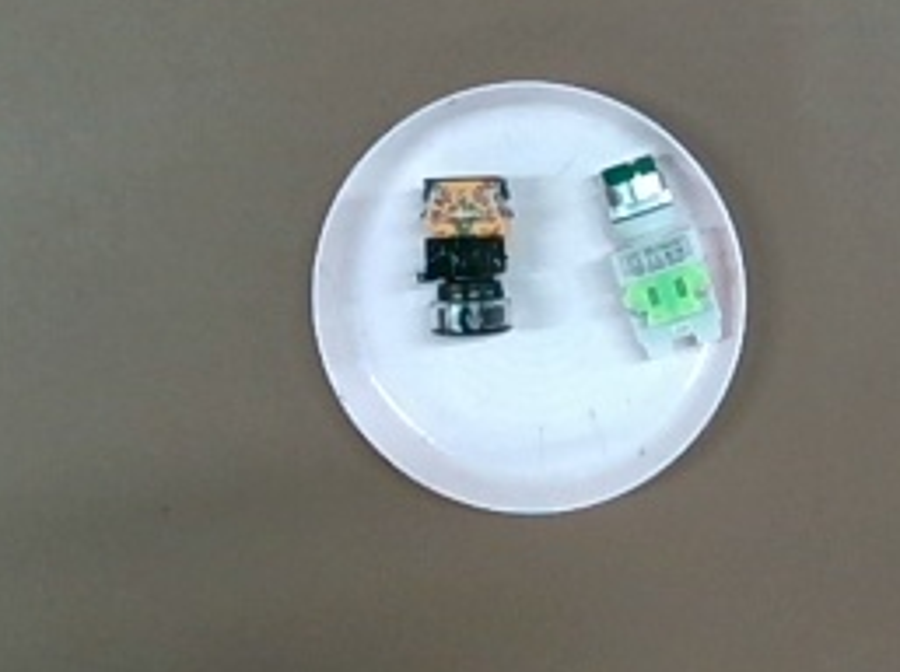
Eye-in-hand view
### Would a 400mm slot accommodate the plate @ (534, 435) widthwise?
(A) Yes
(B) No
(A)

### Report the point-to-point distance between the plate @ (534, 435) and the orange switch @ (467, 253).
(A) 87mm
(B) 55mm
(A)

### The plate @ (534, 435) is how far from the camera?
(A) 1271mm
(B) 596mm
(B)

